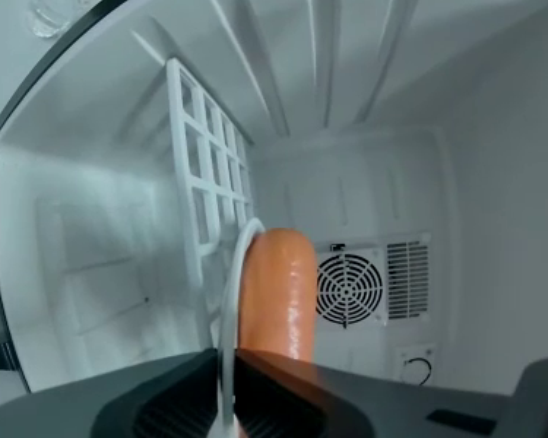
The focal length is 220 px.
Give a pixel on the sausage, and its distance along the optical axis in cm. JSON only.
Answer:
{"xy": [275, 298], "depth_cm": 11.9}

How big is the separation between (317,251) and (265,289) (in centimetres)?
14.7

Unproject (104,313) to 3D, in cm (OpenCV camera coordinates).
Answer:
(-18.0, 10.2, 18.0)

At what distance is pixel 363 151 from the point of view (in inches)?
9.83

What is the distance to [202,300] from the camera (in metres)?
0.103

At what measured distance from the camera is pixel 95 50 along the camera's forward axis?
7.3 cm

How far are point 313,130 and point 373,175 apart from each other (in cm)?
8.3

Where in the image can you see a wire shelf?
[208,164]

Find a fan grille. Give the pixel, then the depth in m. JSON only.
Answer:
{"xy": [348, 288], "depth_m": 0.240}

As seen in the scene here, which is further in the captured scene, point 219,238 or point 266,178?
point 266,178

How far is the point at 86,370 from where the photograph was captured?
14.0 centimetres

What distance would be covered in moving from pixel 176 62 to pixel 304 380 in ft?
0.535

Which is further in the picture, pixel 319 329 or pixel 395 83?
pixel 319 329

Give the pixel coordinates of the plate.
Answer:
(228, 348)

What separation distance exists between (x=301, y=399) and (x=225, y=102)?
0.597 ft

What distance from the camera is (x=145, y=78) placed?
0.105 meters

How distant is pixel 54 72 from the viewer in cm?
7.2

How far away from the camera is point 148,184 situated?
0.279 metres

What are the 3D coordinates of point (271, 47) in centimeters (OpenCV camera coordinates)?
(0.2, -9.6, 11.0)

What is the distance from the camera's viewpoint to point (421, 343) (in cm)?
23.1

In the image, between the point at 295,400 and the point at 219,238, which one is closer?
the point at 295,400
